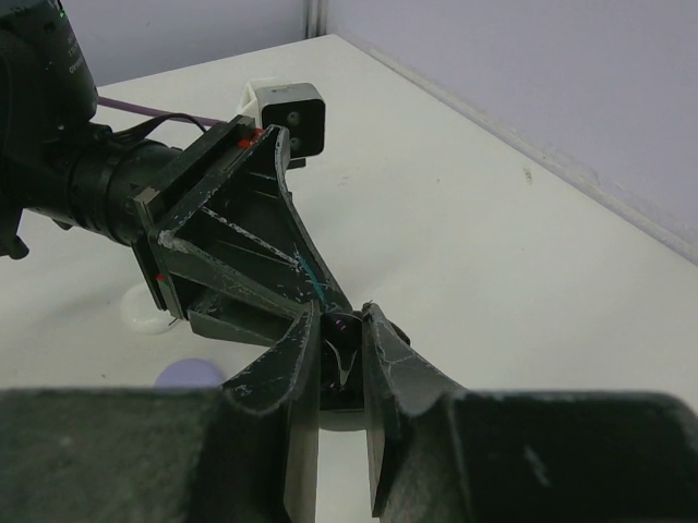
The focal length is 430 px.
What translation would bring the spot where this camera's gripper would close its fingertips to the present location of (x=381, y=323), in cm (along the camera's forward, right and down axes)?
(-2.8, 1.1, 0.0)

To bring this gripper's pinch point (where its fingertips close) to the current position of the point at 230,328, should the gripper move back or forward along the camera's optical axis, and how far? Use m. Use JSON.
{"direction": "forward", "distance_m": 0.046}

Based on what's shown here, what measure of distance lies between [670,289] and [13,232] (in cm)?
56.4

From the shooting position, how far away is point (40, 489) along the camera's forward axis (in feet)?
0.10

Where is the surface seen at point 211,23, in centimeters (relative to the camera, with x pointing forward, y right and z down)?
(65.8, -21.5, -37.4)

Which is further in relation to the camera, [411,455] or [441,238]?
[441,238]

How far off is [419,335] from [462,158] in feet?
0.93

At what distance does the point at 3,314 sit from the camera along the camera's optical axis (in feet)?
1.11

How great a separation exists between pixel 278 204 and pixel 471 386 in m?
0.23

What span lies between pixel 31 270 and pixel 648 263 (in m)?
0.61

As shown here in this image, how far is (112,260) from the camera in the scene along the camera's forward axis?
0.39 metres

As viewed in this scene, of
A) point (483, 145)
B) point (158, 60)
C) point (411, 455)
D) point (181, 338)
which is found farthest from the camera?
point (158, 60)

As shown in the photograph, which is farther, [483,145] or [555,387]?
[483,145]

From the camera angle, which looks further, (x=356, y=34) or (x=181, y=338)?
(x=356, y=34)

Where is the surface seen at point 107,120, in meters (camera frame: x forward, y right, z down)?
(0.520, -0.298, -0.176)

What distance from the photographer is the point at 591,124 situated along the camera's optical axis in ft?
1.65

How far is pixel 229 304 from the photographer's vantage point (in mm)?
199

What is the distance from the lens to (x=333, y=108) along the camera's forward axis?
59.7cm

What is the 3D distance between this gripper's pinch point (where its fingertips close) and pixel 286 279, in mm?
37

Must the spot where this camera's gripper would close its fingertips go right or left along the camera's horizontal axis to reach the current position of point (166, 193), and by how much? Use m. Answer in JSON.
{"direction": "left", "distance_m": 0.075}

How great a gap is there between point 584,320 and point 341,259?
23.9 centimetres

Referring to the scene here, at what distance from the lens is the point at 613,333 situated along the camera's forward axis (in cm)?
39.6

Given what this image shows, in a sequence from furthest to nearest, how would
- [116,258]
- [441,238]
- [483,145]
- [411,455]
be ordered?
1. [483,145]
2. [441,238]
3. [116,258]
4. [411,455]

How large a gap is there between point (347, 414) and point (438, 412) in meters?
0.13

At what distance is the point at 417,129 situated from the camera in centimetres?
58.6

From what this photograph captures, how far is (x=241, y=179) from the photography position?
0.20 metres

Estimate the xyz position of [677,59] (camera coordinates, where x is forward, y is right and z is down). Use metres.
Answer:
(0.413, 0.322, -0.200)
